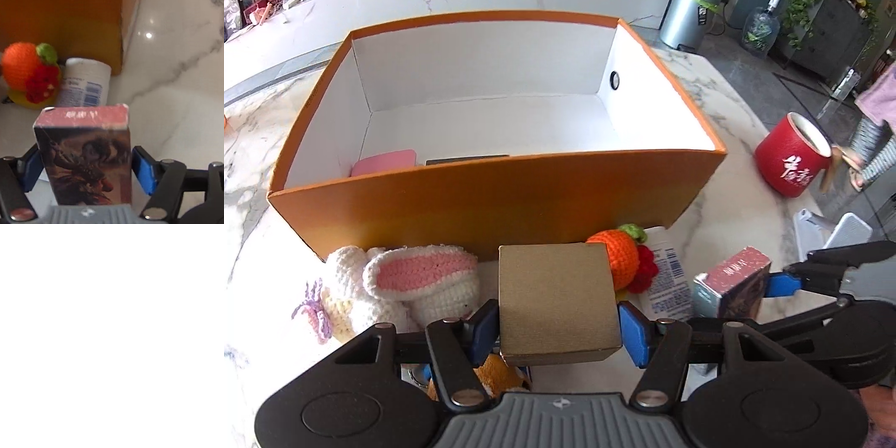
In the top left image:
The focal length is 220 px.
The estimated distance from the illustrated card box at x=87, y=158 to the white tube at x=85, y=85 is 92 mm.
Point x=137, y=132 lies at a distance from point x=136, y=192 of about 58 mm.
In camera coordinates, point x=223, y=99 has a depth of 214 mm.
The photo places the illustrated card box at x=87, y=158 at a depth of 113 mm.
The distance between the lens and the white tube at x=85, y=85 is 192 mm.
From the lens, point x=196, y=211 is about 60 mm away.
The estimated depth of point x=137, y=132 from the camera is 205 mm.
